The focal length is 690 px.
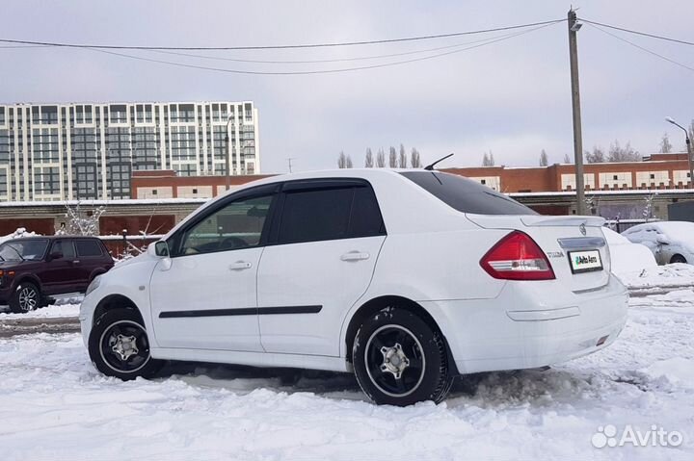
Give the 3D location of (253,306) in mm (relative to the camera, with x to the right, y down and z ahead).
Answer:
(-688, 564, 5121)

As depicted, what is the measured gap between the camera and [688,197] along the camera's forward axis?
45.1m

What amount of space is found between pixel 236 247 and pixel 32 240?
35.7 feet

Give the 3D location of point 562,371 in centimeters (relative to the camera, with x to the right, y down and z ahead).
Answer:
(172, 112, 553)

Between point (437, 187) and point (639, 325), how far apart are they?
3.68 meters

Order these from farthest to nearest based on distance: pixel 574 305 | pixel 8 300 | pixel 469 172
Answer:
pixel 469 172 > pixel 8 300 > pixel 574 305

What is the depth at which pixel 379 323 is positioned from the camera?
14.9ft

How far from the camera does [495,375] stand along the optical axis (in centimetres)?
533

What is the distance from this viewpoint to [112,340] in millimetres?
5922

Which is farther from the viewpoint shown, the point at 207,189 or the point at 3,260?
the point at 207,189

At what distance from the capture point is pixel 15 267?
13.7m

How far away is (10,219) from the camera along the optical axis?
38719 millimetres

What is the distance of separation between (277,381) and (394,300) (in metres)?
1.53

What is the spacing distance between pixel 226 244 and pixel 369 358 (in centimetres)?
155

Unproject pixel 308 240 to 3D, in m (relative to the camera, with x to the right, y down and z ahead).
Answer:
(-0.28, 0.07, 5.01)

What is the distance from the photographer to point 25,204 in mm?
38531

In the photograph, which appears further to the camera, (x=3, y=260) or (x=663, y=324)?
(x=3, y=260)

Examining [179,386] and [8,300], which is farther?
[8,300]

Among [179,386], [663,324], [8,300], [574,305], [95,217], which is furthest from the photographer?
[95,217]

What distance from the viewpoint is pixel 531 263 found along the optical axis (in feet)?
14.0

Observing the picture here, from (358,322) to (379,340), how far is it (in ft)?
0.67

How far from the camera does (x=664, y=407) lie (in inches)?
169

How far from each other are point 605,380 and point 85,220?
35.9 meters
